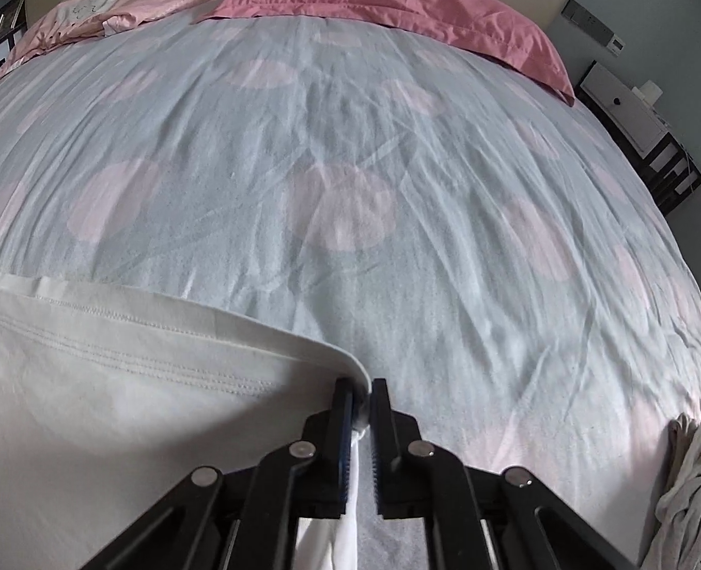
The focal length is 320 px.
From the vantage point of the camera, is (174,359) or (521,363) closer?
(174,359)

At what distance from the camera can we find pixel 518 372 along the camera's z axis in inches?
5.85

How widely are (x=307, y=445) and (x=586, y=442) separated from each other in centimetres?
17.1

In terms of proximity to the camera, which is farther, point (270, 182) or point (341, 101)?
point (341, 101)

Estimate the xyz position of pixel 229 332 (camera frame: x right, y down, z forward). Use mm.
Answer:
(-52, 20, 128)

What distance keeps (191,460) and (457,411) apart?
0.119 meters

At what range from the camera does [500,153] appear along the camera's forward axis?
0.835ft

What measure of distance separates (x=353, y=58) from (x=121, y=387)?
385 mm

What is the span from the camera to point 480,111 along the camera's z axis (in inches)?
11.65

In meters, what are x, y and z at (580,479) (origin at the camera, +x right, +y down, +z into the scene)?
(0.132, 0.110, 0.120)

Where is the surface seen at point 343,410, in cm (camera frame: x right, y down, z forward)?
(-0.2, 3.9, 9.2)

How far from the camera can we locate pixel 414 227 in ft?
0.600

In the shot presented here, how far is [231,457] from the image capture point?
10.6 centimetres

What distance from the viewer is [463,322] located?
0.157 metres

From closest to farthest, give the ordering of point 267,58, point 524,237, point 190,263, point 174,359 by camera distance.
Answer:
1. point 174,359
2. point 190,263
3. point 524,237
4. point 267,58

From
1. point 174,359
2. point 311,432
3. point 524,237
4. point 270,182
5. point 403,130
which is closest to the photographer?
point 311,432

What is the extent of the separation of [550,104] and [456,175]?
16.31 inches

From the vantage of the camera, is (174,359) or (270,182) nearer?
(174,359)

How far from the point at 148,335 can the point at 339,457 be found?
0.104 meters

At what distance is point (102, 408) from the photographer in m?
0.100

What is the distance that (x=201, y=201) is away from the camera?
0.165 metres

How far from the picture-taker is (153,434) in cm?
10.1

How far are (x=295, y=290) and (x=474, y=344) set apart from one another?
0.094 metres
